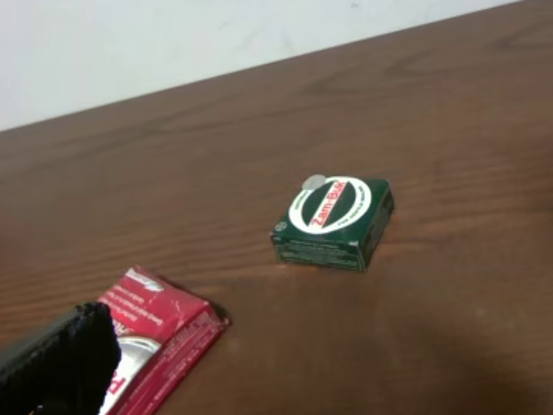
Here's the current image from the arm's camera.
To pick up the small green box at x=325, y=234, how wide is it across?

6.6 centimetres

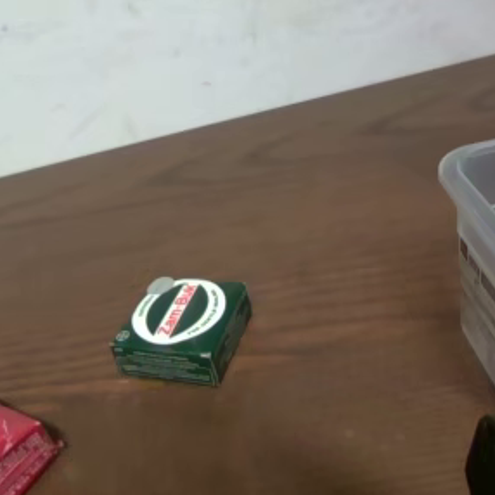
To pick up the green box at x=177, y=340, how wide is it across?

6.5 centimetres

